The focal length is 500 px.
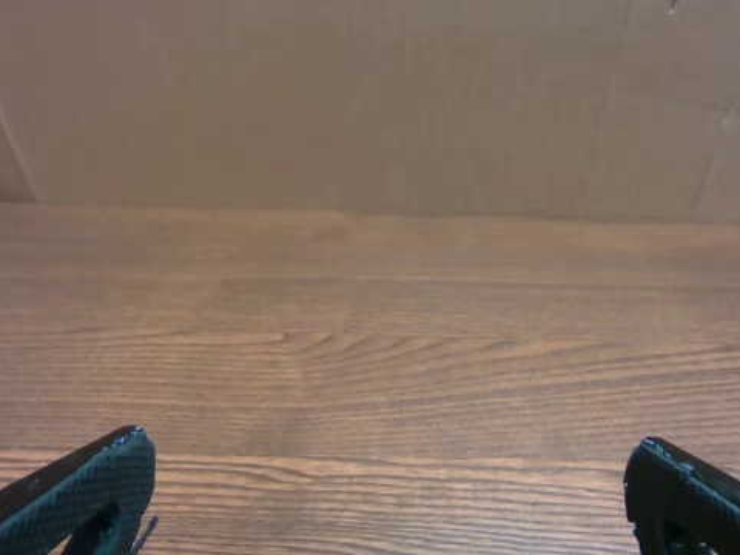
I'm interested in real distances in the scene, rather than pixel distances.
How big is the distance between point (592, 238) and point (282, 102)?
0.38 metres

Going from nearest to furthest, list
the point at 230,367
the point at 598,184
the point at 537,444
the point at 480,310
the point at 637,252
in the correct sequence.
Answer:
the point at 537,444, the point at 230,367, the point at 480,310, the point at 637,252, the point at 598,184

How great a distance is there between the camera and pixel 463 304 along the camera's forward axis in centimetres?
43.7

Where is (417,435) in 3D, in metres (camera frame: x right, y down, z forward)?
(0.030, 0.099, 0.311)

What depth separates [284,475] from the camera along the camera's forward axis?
28.7cm

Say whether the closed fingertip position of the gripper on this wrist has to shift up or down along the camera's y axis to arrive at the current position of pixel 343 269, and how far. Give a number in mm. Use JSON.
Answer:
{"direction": "up", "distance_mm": 42}

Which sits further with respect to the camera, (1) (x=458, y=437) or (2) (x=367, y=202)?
(2) (x=367, y=202)

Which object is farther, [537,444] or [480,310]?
[480,310]

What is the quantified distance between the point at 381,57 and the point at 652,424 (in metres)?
0.42

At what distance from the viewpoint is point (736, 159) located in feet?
1.81

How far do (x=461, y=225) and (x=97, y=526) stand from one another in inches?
20.73

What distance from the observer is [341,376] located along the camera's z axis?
0.36 m

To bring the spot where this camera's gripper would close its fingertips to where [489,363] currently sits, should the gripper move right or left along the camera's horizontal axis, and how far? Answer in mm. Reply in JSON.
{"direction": "right", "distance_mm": 86}

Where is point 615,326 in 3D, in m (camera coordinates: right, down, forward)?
(0.207, 0.041, 0.411)

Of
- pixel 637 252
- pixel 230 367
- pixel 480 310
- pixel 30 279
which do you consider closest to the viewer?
pixel 230 367

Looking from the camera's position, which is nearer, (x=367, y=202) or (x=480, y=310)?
(x=480, y=310)

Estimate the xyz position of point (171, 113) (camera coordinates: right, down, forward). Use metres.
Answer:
(-0.218, -0.181, 0.563)

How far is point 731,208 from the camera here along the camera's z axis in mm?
584

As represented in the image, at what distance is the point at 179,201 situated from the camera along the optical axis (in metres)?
0.62

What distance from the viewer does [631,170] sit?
22.27 inches

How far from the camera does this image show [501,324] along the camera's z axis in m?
0.41

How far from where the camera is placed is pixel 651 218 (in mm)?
595

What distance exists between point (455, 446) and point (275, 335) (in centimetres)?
16.9

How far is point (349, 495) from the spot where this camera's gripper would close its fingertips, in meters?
0.20

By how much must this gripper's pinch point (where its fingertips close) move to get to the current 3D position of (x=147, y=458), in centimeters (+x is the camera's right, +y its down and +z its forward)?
(-4.6, 0.0, 0.1)

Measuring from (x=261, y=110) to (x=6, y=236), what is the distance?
30.6cm

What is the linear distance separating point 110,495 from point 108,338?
0.35 m
